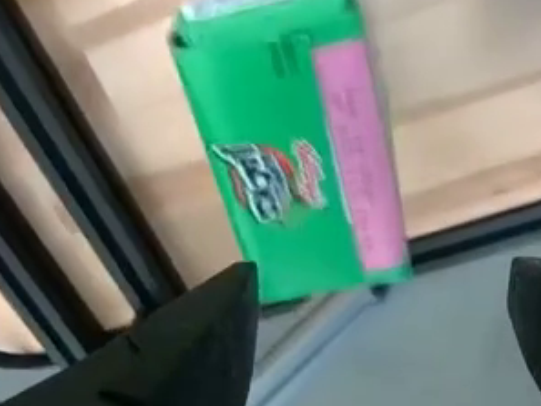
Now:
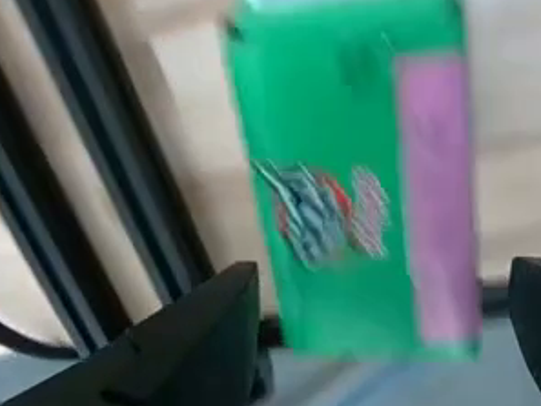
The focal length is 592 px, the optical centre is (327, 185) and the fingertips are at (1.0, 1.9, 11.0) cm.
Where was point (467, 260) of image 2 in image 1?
[392, 200]
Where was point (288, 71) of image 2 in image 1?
[228, 70]
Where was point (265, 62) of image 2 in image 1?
[208, 64]
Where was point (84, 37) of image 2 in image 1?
[22, 59]
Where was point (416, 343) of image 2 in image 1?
[359, 272]
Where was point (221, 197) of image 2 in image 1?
[167, 191]
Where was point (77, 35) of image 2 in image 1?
[15, 58]
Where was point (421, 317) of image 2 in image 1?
[361, 251]
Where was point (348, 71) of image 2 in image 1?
[277, 64]
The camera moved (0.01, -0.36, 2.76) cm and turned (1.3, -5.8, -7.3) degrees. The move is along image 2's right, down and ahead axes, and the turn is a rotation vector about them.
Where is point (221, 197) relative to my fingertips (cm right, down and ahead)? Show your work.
Same point in image 1: (167, 191)
Lens distortion: small
Corrected for the turn = (167, 191) rotated by (-1.3, 5.8, 7.3) degrees = (229, 188)
Shift in y = 188 - 197 = -9 px, too small to triangulate
Estimated depth ~ 26.1 cm
Right of the camera = (x - centre x) * depth / focal length = (221 - 327) * 26.1 / 592 = -4.7 cm
Down from the camera = (y - centre y) * depth / focal length = (197 - 185) * 26.1 / 592 = 0.5 cm
Offset = (right, down, depth) - fingertips = (-4.7, 0.5, 26.1) - (1.0, 1.9, 11.0) = (-5.7, -1.4, 15.1) cm
Is that point where the fingertips would close? no
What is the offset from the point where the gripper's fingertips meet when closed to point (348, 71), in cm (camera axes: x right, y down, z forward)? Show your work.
Same point in image 1: (277, 64)
Lens distortion: small
Corrected for the turn = (277, 64) rotated by (-1.3, 5.8, 7.3) degrees = (352, 77)
Shift in y = 77 - 71 = 6 px, too small to triangulate
Estimated depth ~ 10.2 cm
Right of the camera = (x - centre x) * depth / focal length = (348 - 327) * 10.2 / 592 = 0.4 cm
Down from the camera = (y - centre y) * depth / focal length = (71 - 185) * 10.2 / 592 = -2.0 cm
Offset = (right, down, depth) - fingertips = (0.4, -2.0, 10.2) - (1.0, 1.9, 11.0) = (-0.6, -3.9, -0.8) cm
Is that point where the fingertips would close? no
